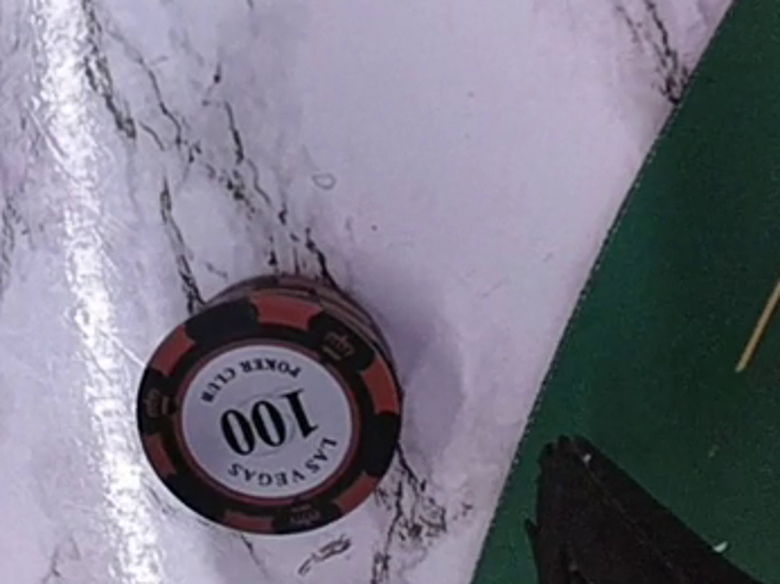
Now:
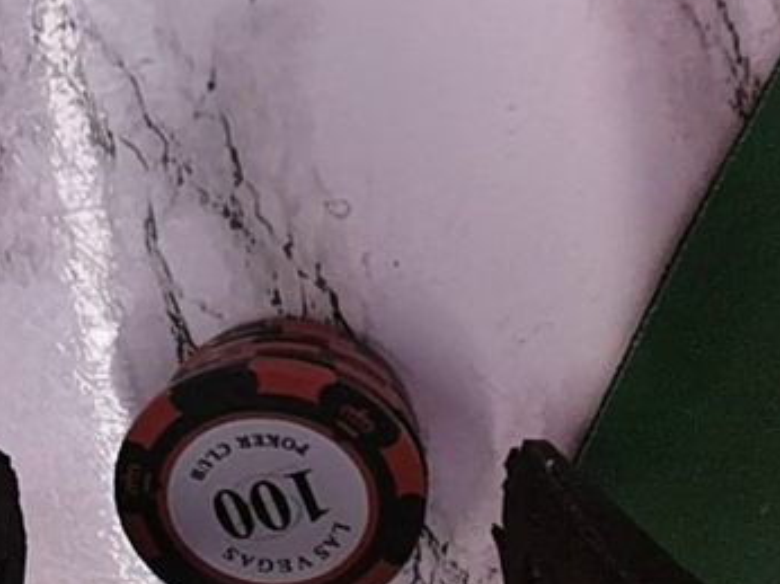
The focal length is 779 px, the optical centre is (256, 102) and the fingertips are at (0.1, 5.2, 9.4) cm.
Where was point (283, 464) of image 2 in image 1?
[279, 385]
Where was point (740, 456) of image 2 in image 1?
[686, 401]
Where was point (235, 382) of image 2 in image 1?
[239, 314]
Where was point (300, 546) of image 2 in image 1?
[294, 461]
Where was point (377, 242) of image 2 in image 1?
[358, 209]
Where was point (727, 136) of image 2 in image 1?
[658, 117]
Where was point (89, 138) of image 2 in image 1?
[113, 124]
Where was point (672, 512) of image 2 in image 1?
[628, 452]
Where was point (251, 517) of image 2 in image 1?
[252, 434]
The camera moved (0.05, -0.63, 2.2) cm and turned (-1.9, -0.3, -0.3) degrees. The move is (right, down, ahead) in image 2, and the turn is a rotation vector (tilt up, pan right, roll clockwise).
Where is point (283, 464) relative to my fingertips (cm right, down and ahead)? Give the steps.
Match in image 1: (279, 385)
Lens distortion: too large to triangulate
Depth: about 8.7 cm
Right of the camera: about 0.3 cm
Down from the camera: about 4.4 cm
Offset = (right, down, depth) - fingertips = (0.3, 4.4, 8.7) - (0.1, 5.2, 9.4) = (0.2, -0.8, -0.7) cm
Is that point where the fingertips would close? maybe
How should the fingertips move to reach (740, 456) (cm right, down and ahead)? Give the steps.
Match in image 1: (686, 401)
Lens distortion: too large to triangulate
Depth: about 10.3 cm
Right of the camera: about 8.1 cm
Down from the camera: about 5.9 cm
Offset = (right, down, depth) - fingertips = (8.1, 5.9, 10.3) - (0.1, 5.2, 9.4) = (8.0, 0.7, 0.9) cm
Is that point where the fingertips would close? no
